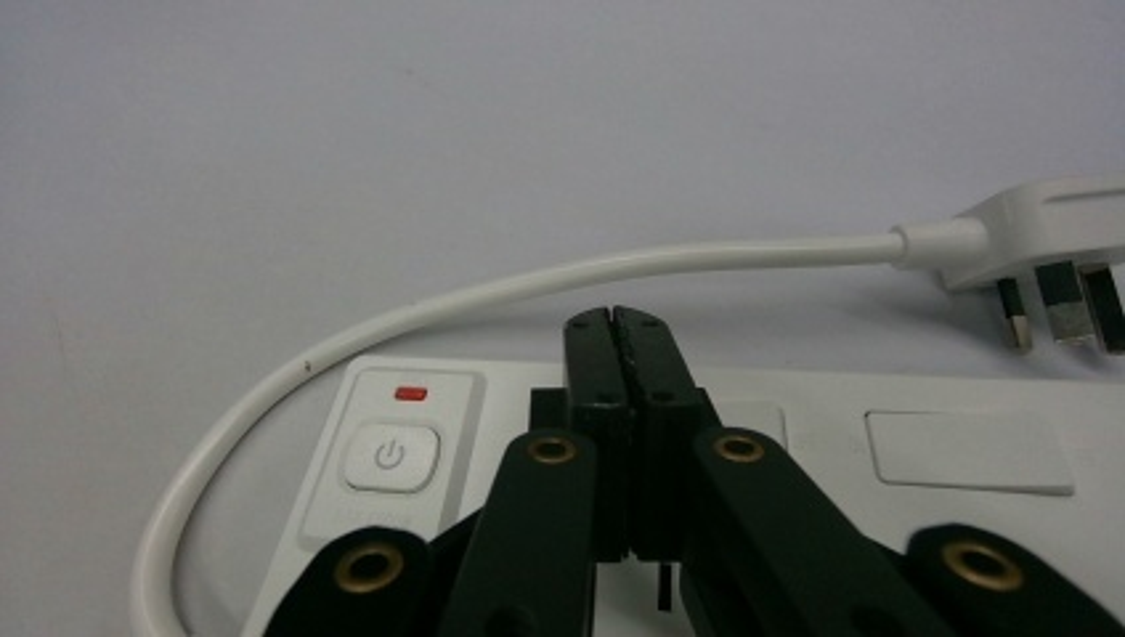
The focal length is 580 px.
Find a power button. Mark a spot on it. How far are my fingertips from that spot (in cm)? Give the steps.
Where the fingertips would meet: at (607, 351), depth ≈ 11.2 cm
Power button: at (388, 455), depth ≈ 10.8 cm
Forward = object depth - fingertip depth = 10.8 - 11.2 = -0.4 cm
Right of the fingertips ≈ -4.1 cm
Down from the fingertips ≈ 1.9 cm
Distance = √(forward² + right² + down²) = √((-0.4)² + (-4.1)² + 1.9²) = 4.5 cm
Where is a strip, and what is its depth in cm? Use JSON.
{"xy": [956, 449], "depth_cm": 9.9}
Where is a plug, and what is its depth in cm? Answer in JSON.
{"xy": [1049, 250], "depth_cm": 11.6}
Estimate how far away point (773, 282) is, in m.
0.156
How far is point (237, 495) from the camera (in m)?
0.136
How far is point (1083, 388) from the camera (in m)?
0.103
